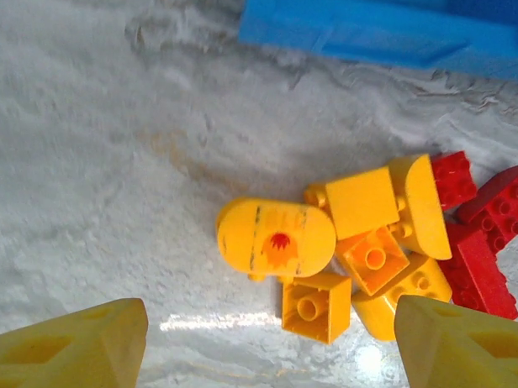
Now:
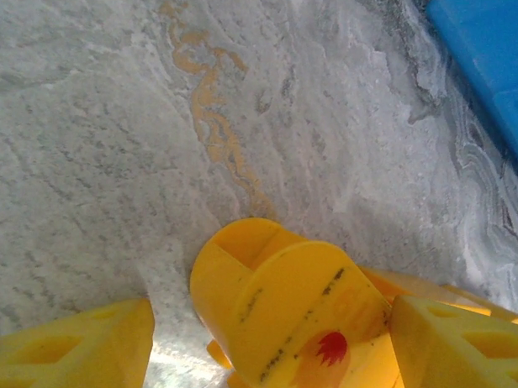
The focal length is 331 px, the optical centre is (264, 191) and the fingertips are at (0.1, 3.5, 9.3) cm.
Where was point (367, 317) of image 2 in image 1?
[290, 217]
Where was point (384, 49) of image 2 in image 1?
[248, 66]
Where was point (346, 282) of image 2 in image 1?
[265, 210]
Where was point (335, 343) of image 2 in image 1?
[279, 237]
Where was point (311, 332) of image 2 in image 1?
[262, 240]
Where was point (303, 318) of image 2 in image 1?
[253, 237]
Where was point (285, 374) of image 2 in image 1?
[262, 262]
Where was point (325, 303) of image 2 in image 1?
[260, 225]
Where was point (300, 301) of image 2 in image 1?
[246, 231]
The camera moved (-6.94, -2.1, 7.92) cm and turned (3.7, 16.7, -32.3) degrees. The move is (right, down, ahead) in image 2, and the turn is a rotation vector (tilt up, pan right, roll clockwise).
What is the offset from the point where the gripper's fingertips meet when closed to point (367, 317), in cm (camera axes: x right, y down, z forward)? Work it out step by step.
In image 1: (290, 217)
Lens distortion: small
Without the rotation = (290, 217) rotated by (-3.7, -16.7, 32.3) degrees = (172, 222)
Parallax in x = 172 - 367 = -195 px
Pixels from centre = 172 - 264 = -92 px
Depth = (focal length · move right - pixels from centre · move ahead) / parallax = (331 · (-6.94) - (-92) · 7.92) / (-195) = (-2297.14 - (-728.64)) / (-195) = -1568.5 / (-195) = 8.0 cm
Right of the camera = (x - centre x) · depth / focal length = (367 - 264) · 8.0 / 331 = 2.5 cm
Down from the camera = (y - centre y) · depth / focal length = (317 - 191) · 8.0 / 331 = 3.0 cm
Offset = (right, down, depth) - fingertips = (2.5, 3.0, 8.0) - (0.1, 3.5, 9.3) = (2.4, -0.5, -1.3) cm
Is that point where the fingertips would close? maybe
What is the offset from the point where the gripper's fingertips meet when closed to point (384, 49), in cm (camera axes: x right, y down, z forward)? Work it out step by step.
In image 1: (248, 66)
Lens distortion: small
Without the rotation = (248, 66) rotated by (-3.7, -16.7, 32.3) degrees = (220, 70)
Parallax in x = 220 - 384 = -164 px
Pixels from centre = 220 - 264 = -44 px
Depth = (focal length · move right - pixels from centre · move ahead) / parallax = (331 · (-6.94) - (-44) · 7.92) / (-164) = (-2297.14 - (-348.48)) / (-164) = -1948.66 / (-164) = 11.9 cm
Right of the camera = (x - centre x) · depth / focal length = (384 - 264) · 11.9 / 331 = 4.3 cm
Down from the camera = (y - centre y) · depth / focal length = (49 - 191) · 11.9 / 331 = -5.1 cm
Offset = (right, down, depth) - fingertips = (4.3, -5.1, 11.9) - (0.1, 3.5, 9.3) = (4.2, -8.6, 2.6) cm
Is that point where the fingertips would close? no
